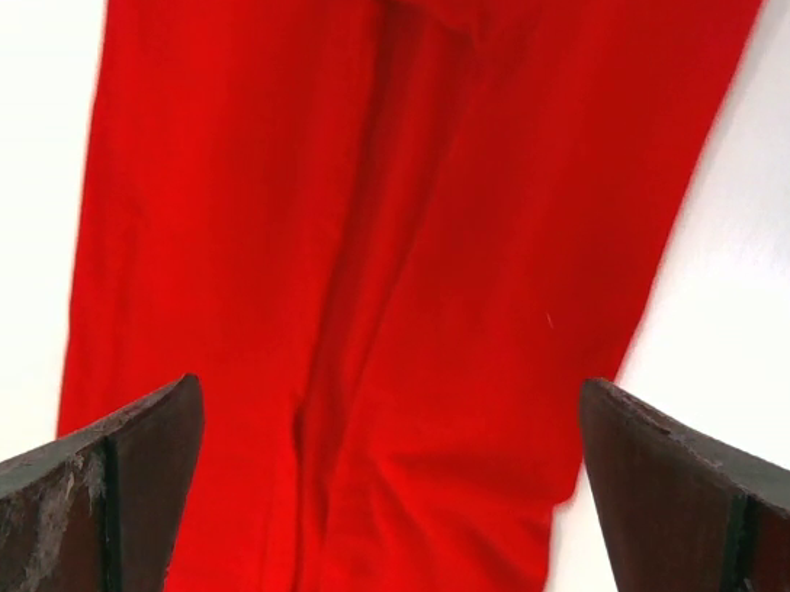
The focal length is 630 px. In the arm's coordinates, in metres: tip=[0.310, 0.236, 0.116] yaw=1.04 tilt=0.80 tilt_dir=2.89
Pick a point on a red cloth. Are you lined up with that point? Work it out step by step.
Red cloth: pixel (402, 125)
Going straight down, the gripper lands at: (462, 332)
Error right in the picture ≈ -0.022 m
Error up in the picture ≈ 0.077 m
Picture right, in the arm's axes = (cos(yaw), sin(yaw)) = (cos(1.04), sin(1.04)) = (0.506, 0.862)
Picture up, in the arm's axes = (-sin(yaw), cos(yaw)) = (-0.862, 0.506)
Move = error right · picture right + error up · picture up = -0.022 · (0.506, 0.862) + 0.077 · (-0.862, 0.506) = (-0.078, 0.020) m
New position = tip + move = (0.310, 0.236) + (-0.078, 0.020) = (0.232, 0.256) m
Distance to move = √((-0.078)² + 0.020²) = 0.081 m
Lined up (within 0.02 m)? 0.081 ≥ 0.02, so no
